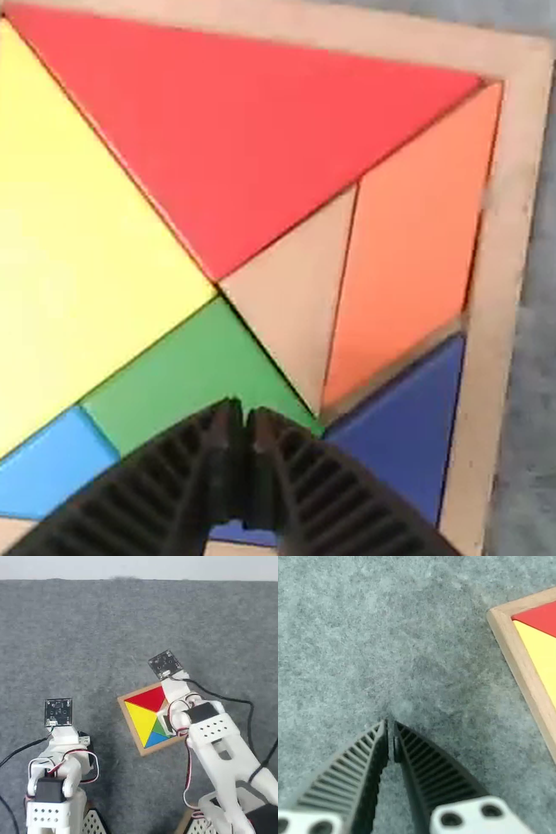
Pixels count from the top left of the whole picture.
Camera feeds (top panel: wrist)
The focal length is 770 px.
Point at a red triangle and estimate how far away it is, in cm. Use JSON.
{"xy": [250, 135], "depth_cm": 15.7}
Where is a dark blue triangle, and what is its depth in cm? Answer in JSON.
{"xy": [402, 413], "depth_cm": 16.0}
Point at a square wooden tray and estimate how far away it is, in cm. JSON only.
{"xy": [515, 286], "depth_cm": 16.1}
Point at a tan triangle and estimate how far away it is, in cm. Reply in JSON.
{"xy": [293, 305], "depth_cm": 15.8}
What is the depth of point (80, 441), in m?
0.158
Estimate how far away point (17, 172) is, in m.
0.157
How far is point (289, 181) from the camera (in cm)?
15.8
